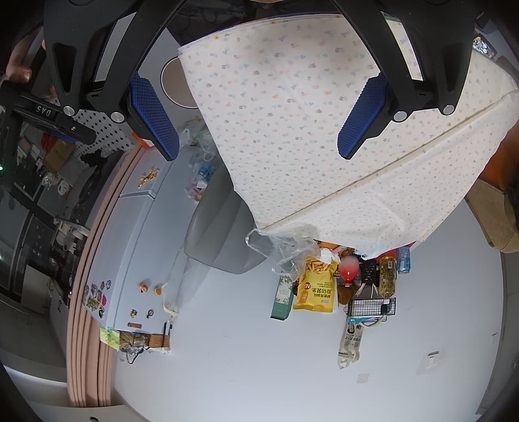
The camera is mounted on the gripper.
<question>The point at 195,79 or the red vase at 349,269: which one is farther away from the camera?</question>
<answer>the red vase at 349,269</answer>
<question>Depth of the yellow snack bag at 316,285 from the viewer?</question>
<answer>88.3 centimeters</answer>
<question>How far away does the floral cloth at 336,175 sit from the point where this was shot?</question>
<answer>43.0 centimeters</answer>
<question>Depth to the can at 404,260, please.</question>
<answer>64.6 centimeters</answer>
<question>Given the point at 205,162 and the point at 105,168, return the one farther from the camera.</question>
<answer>the point at 105,168</answer>
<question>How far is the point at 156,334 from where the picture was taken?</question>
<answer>103.7 centimeters</answer>
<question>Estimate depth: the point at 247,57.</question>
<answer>23.5 centimeters</answer>
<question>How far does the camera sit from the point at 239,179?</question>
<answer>53.0 centimeters</answer>
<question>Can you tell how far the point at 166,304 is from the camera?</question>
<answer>113.9 centimeters</answer>
